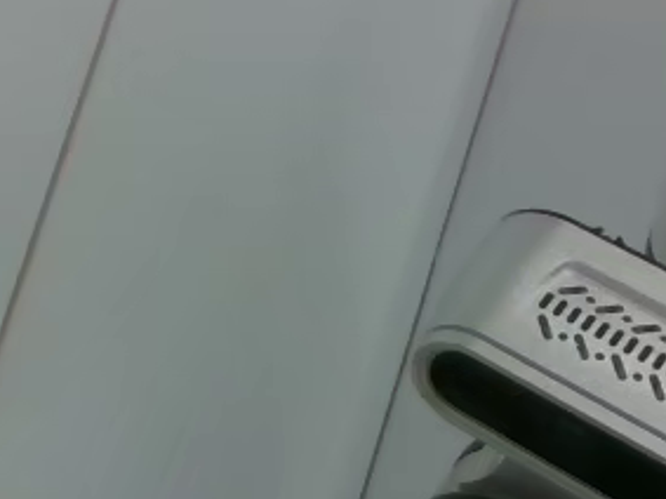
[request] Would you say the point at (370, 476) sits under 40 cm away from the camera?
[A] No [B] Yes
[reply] [A]
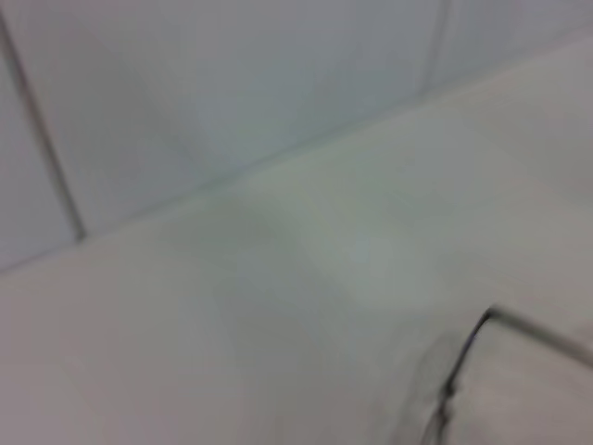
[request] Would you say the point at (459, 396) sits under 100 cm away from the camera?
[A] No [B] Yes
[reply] [B]
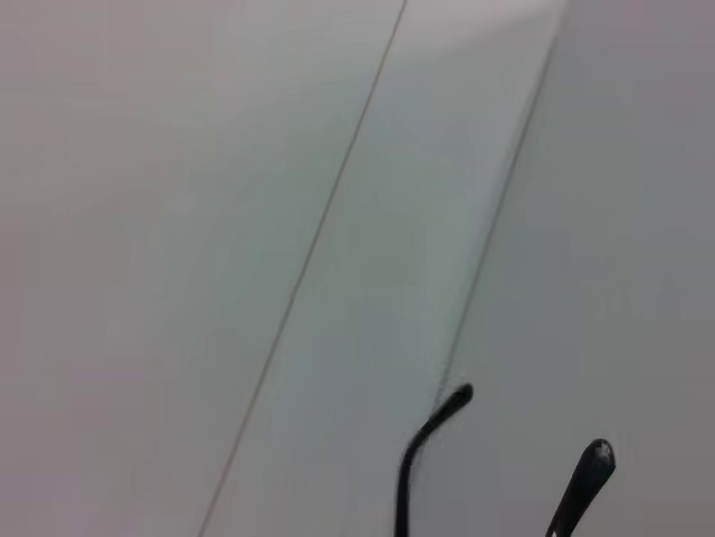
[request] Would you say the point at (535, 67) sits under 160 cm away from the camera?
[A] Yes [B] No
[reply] [A]
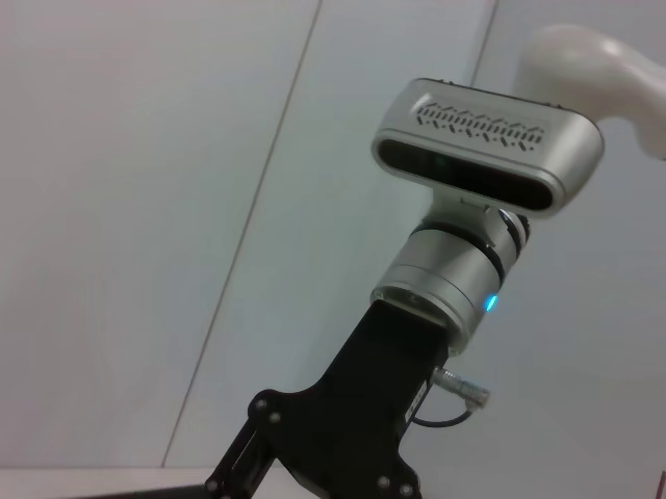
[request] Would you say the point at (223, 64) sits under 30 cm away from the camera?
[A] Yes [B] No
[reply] [B]
